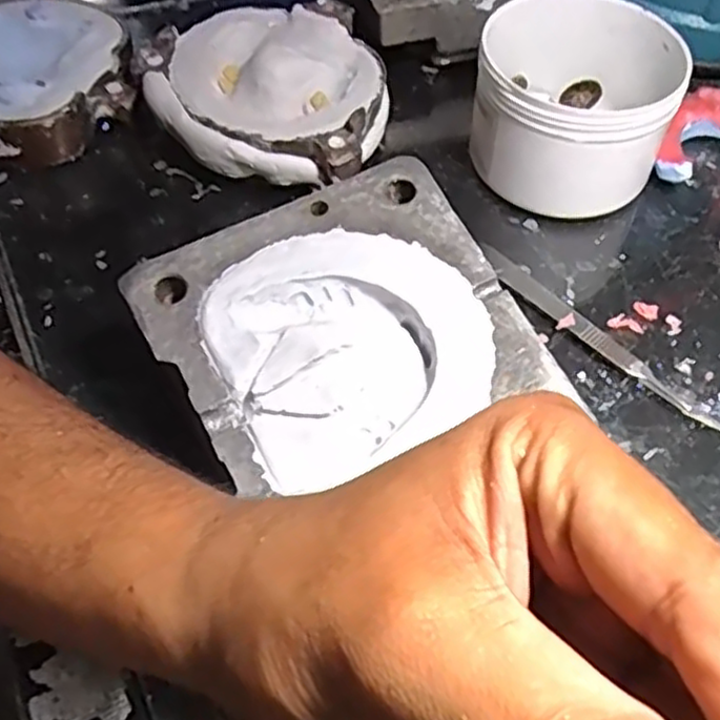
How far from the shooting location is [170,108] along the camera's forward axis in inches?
13.65

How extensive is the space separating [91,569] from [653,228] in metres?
0.290

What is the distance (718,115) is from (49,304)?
331mm

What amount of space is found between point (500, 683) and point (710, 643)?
0.029 m

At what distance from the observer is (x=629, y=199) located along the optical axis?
1.169 feet

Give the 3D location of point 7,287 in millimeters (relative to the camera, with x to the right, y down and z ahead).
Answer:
(-147, -30, 330)

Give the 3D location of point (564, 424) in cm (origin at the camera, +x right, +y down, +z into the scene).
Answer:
(3.7, 1.1, 13.0)

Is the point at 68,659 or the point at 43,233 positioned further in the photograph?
the point at 43,233

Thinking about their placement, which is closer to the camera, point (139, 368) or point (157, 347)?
point (157, 347)

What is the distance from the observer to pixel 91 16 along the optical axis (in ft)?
1.266

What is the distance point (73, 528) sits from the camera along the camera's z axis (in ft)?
0.569

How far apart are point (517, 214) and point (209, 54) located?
6.49 inches

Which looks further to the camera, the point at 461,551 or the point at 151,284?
the point at 151,284

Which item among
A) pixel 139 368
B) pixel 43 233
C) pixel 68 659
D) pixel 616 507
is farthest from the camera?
pixel 43 233

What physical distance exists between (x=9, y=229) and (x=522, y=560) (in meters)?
0.304

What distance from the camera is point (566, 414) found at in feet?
0.437

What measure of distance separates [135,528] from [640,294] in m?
0.241

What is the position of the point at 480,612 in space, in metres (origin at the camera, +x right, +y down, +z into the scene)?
(0.019, 0.039, 0.113)

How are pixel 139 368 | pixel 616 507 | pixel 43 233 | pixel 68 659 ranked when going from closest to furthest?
1. pixel 616 507
2. pixel 68 659
3. pixel 139 368
4. pixel 43 233

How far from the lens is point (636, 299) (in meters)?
0.321

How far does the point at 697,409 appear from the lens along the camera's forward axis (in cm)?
28.9

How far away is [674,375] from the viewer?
0.299 metres

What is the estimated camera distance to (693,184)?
14.45 inches
